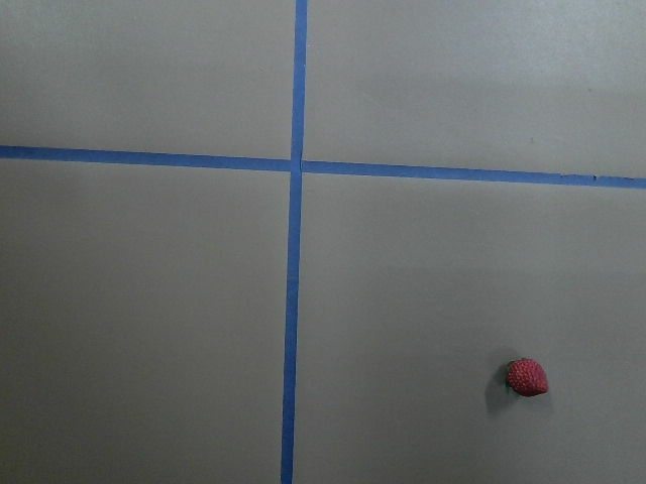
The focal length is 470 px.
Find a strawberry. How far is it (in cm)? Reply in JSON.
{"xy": [526, 375], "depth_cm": 38.0}
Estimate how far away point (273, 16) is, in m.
0.388
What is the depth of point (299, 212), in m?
0.390
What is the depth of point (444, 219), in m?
0.402
